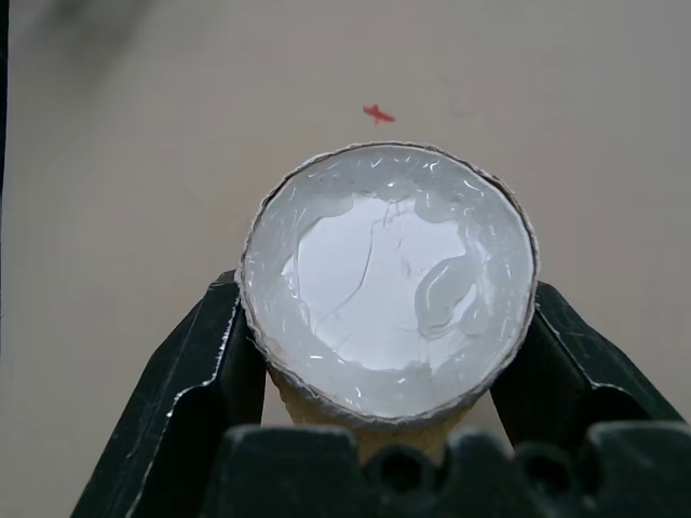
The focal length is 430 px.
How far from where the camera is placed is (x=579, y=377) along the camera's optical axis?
62 mm

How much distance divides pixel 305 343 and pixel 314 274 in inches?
0.54

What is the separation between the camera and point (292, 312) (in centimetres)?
7.7

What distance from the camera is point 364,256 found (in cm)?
8.2

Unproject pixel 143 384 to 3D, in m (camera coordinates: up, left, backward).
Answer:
(-0.018, 0.029, -0.061)

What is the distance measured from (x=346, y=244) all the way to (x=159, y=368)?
0.039m

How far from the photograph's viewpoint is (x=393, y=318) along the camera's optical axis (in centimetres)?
7.8

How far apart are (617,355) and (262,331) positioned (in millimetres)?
57

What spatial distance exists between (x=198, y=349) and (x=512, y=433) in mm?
59

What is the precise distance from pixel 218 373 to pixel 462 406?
0.128 feet

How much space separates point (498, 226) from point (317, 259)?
3.6cm

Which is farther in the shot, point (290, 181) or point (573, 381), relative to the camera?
point (290, 181)

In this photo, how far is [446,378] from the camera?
71 mm

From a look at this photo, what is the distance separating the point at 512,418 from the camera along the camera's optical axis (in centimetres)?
7.9

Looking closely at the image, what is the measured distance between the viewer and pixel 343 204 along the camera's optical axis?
87mm

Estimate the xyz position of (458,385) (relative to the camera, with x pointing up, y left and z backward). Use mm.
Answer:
(-21, -19, -70)

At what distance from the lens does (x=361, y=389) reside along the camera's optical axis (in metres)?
0.070

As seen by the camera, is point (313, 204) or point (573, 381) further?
point (313, 204)

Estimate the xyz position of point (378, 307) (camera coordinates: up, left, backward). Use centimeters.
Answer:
(-0.9, -0.7, -7.8)

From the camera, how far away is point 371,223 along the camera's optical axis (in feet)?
0.278
